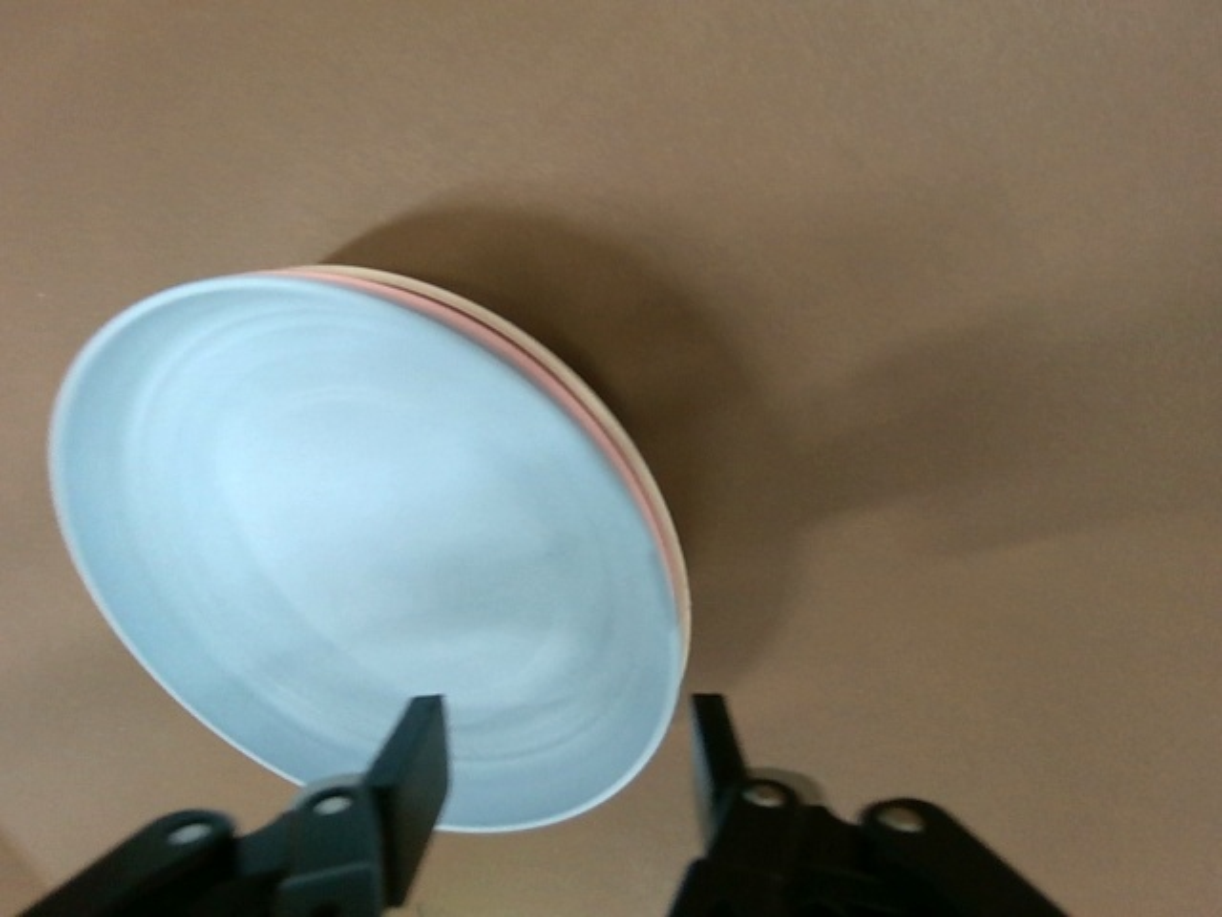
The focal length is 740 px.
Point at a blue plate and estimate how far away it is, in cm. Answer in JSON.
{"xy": [361, 564], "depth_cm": 25.4}
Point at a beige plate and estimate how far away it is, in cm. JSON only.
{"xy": [676, 572], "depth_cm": 20.1}
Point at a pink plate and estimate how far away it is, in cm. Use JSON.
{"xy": [573, 396], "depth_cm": 19.3}
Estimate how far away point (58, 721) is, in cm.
40.8
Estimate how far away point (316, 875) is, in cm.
9.1
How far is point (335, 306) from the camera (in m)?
0.196
